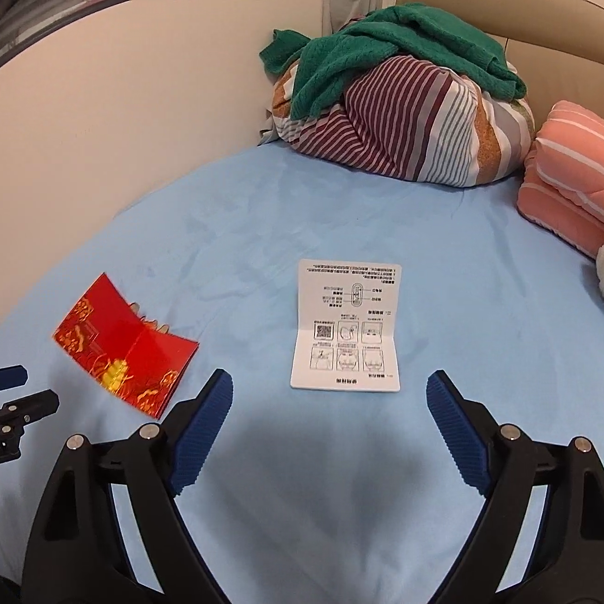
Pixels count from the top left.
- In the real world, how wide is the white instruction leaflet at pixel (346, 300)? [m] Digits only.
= 0.087
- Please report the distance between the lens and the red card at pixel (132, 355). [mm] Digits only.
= 246
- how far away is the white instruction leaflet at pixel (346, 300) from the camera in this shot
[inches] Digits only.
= 9.9
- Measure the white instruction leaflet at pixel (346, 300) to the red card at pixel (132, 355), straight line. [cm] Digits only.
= 23.0
